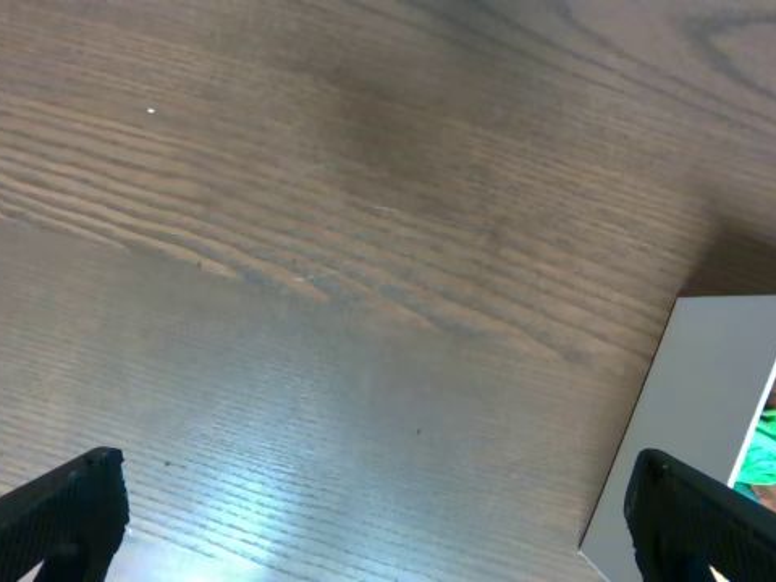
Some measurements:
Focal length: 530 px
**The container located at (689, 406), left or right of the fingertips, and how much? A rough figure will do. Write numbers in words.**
Right one hundred eighty-nine millimetres

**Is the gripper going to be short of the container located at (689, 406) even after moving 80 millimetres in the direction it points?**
Yes

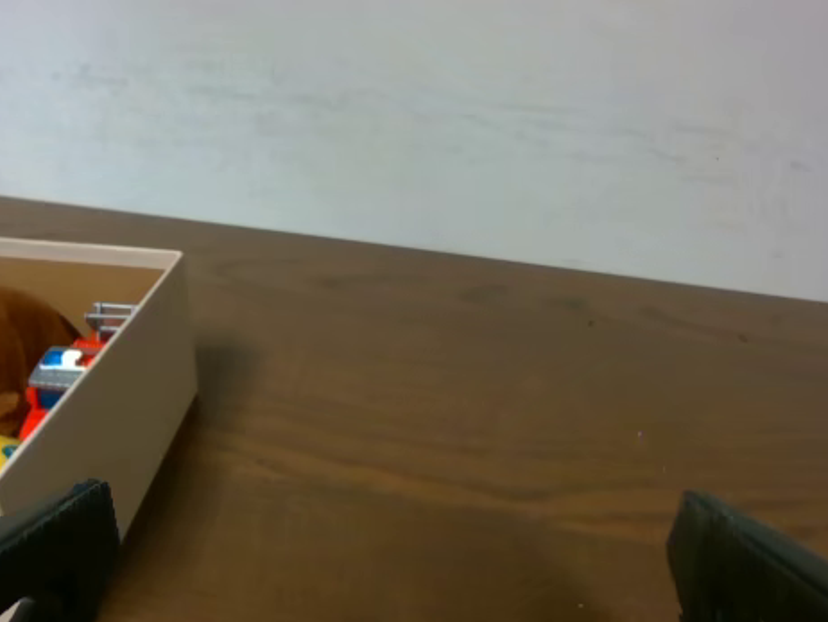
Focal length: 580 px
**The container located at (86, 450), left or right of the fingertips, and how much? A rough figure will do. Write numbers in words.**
Left one hundred twenty-one millimetres

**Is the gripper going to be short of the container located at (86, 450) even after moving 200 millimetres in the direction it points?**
No

